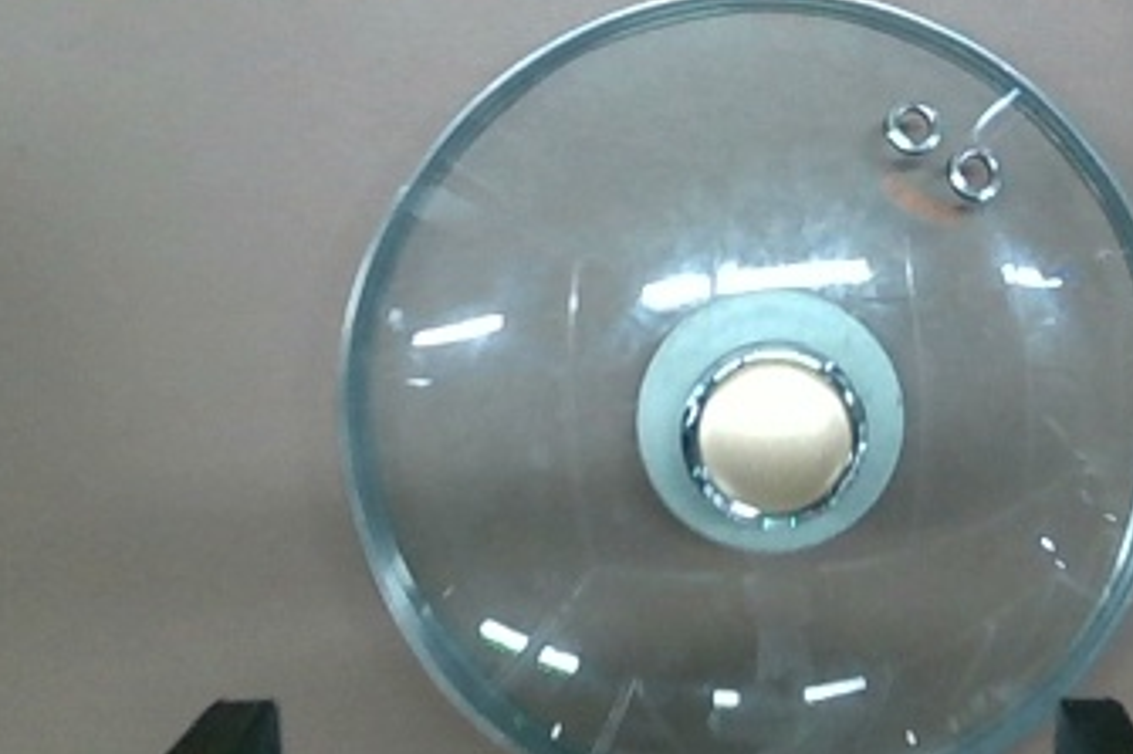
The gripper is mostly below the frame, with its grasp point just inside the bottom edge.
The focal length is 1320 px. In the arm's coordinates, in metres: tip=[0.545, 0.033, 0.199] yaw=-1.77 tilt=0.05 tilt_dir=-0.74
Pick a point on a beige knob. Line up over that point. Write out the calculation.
Beige knob: pixel (779, 431)
Where the gripper would land: (697, 451)
Gap right in the image ≈ 0.020 m
Gap up in the image ≈ 0.005 m
Image right, in the arm's axes = (cos(yaw), sin(yaw)) = (cos(-1.77), sin(-1.77)) = (-0.198, -0.980)
Image up, in the arm's axes = (-sin(yaw), cos(yaw)) = (0.980, -0.198)
Move = gap right × image right + gap up × image up = 0.020 × (-0.198, -0.980) + 0.005 × (0.980, -0.198) = (0.001, -0.021) m
Target = tip + move = (0.545, 0.033) + (0.001, -0.021) = (0.546, 0.012) m
Length of the move = √(0.001² + (-0.021)²) = 0.021 m
Lined up before the move (within 0.02 m)? 0.021 ≥ 0.02, so no
